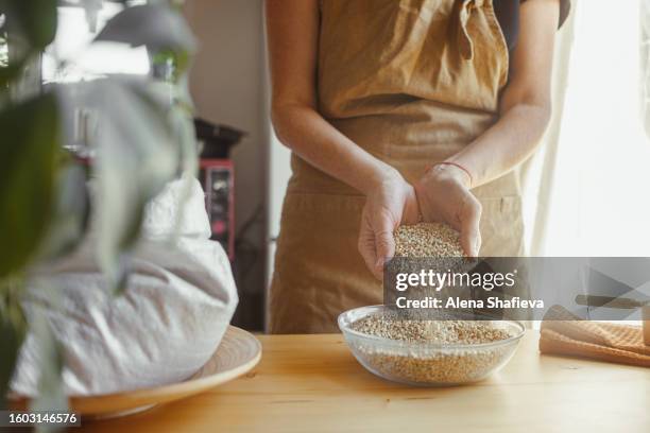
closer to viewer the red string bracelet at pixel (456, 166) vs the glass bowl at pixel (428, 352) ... glass bowl
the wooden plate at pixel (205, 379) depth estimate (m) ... 0.999
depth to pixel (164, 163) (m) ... 0.704
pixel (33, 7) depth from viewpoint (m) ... 0.705
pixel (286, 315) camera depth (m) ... 1.680
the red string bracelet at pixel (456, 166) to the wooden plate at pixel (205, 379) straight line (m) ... 0.662
